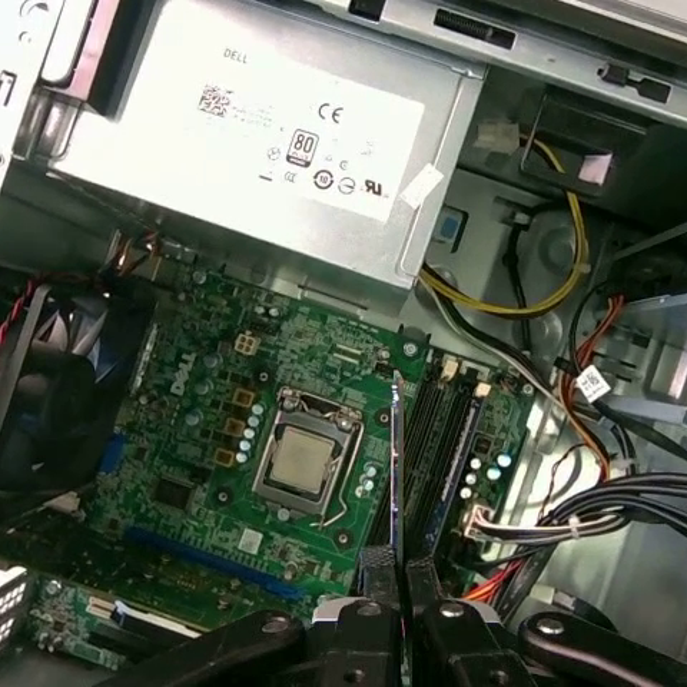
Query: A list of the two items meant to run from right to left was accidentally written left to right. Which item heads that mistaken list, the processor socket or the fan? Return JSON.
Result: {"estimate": "the fan"}
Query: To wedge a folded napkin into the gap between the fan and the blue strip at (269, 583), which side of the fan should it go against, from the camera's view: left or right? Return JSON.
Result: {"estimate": "right"}
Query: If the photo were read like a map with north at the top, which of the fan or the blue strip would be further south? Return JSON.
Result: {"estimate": "the blue strip"}
